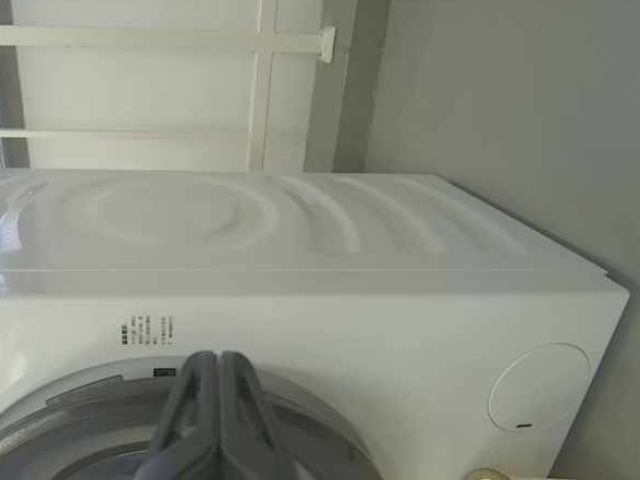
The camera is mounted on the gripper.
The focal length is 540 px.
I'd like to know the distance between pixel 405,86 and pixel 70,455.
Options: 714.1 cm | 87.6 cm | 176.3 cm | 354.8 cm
87.6 cm

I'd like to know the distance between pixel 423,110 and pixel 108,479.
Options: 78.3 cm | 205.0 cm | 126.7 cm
78.3 cm

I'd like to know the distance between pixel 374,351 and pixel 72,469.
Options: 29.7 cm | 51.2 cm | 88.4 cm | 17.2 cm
29.7 cm

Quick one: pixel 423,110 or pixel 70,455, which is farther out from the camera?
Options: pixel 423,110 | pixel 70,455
pixel 423,110

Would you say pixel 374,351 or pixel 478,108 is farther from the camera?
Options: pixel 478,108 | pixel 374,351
pixel 478,108

